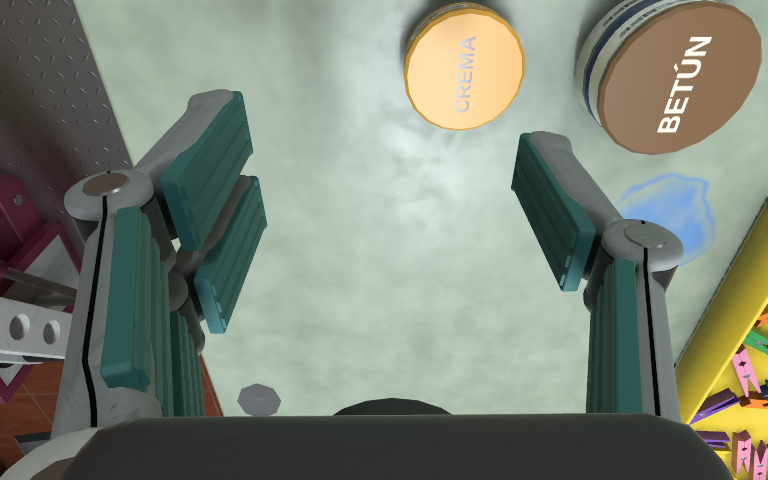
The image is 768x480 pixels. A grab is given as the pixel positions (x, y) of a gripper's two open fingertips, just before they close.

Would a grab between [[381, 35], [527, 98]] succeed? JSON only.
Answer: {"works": true}

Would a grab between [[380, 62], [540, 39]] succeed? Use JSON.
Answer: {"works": true}

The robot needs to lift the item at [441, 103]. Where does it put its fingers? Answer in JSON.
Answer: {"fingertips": [[390, 100], [534, 24]]}

